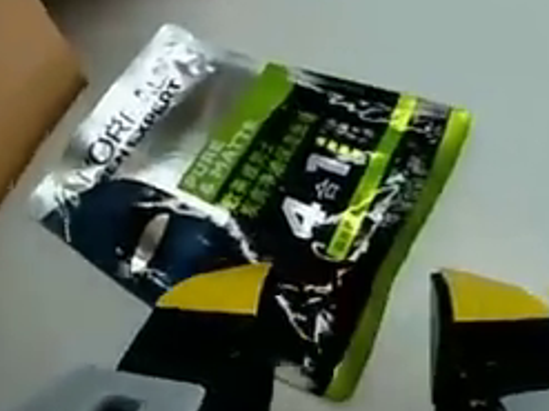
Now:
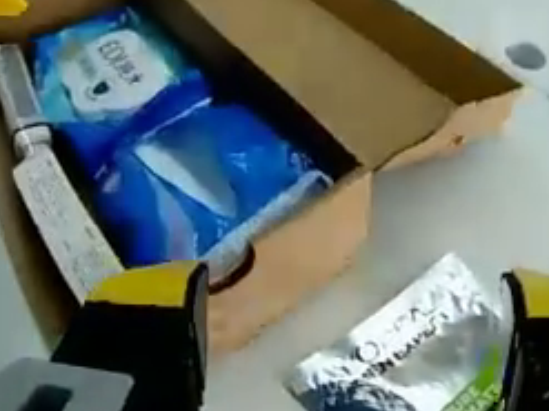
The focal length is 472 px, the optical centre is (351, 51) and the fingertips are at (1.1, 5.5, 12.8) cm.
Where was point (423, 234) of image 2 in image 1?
[145, 28]
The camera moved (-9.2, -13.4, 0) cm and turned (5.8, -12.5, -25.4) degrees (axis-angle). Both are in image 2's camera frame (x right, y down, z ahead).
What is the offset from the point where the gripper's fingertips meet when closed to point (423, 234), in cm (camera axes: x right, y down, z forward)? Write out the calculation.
In image 1: (145, 28)
Lens distortion: too large to triangulate
Depth ≈ 26.9 cm
Right of the camera ≈ 4.3 cm
Down from the camera ≈ 11.1 cm
From the fingertips = (right, down, depth) - fingertips = (4.3, 11.1, 26.9) - (1.1, 5.5, 12.8) = (3.2, 5.6, 14.1) cm
Would the fingertips close on that exact spot? no
